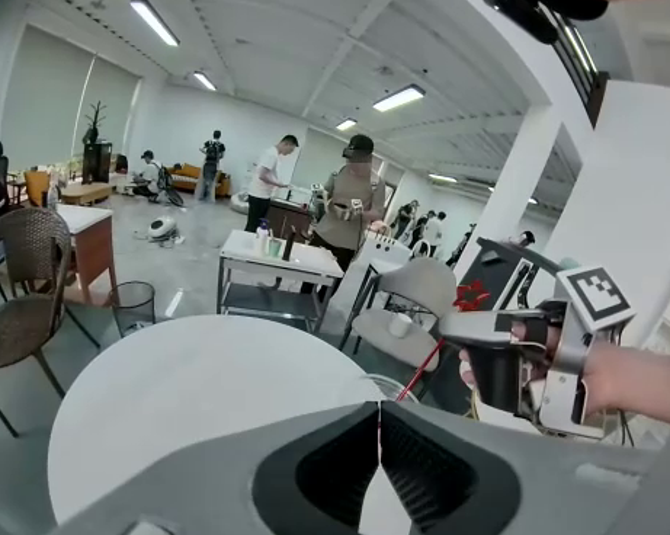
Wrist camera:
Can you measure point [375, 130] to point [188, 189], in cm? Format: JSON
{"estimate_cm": 457.2}

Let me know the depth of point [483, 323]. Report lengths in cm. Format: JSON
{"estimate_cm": 16.6}

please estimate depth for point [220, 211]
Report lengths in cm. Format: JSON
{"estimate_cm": 443.8}

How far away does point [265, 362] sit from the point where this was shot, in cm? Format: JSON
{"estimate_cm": 37.6}

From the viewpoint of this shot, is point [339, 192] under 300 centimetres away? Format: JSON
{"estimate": true}

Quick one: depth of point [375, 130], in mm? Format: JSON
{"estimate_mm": 4734}

